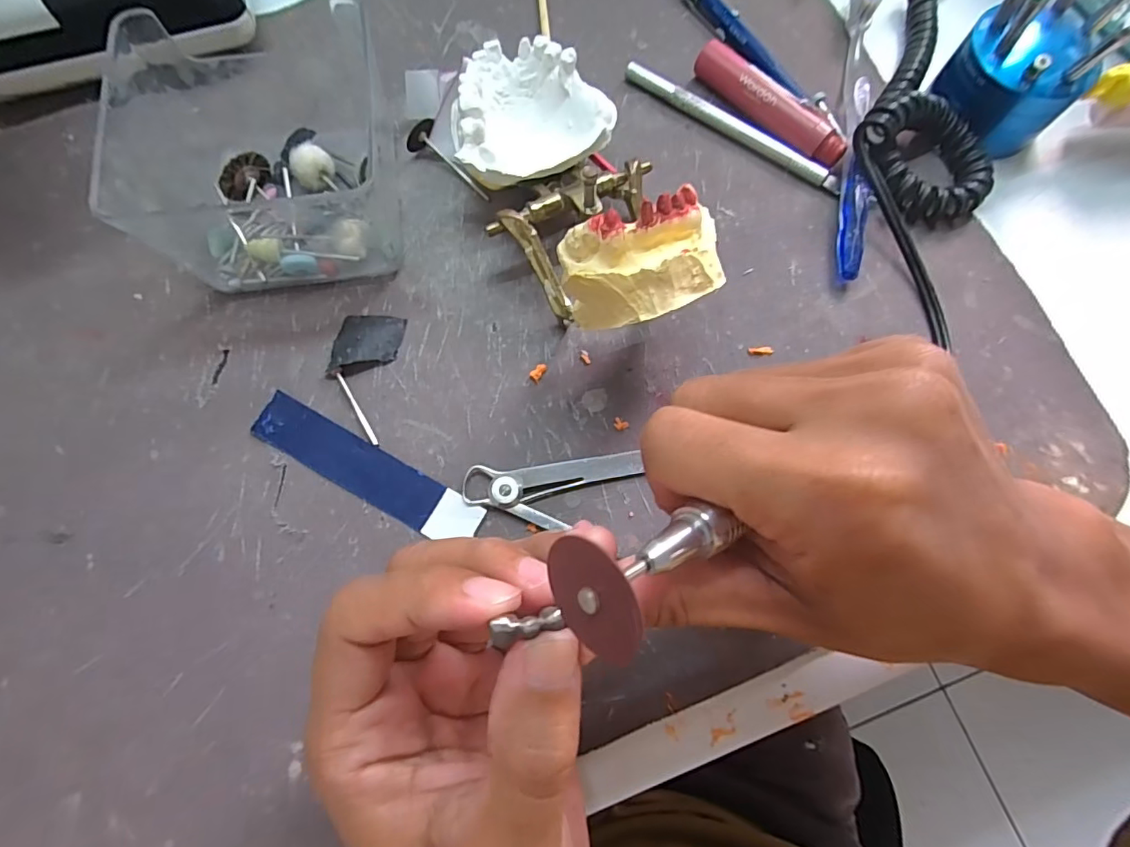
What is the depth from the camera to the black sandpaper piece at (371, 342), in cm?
23.2
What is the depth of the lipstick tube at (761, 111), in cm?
26.5
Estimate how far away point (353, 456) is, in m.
0.22
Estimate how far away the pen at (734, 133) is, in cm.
26.7
